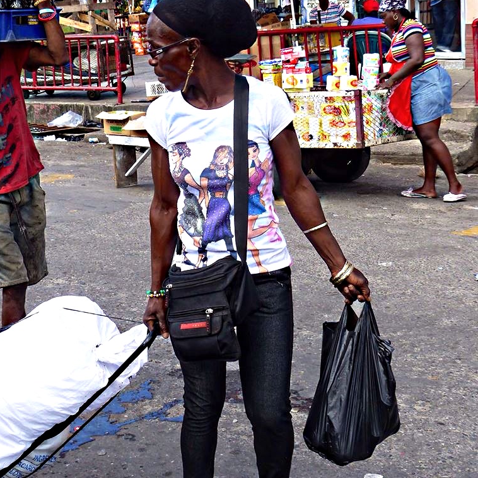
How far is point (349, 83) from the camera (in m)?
7.680
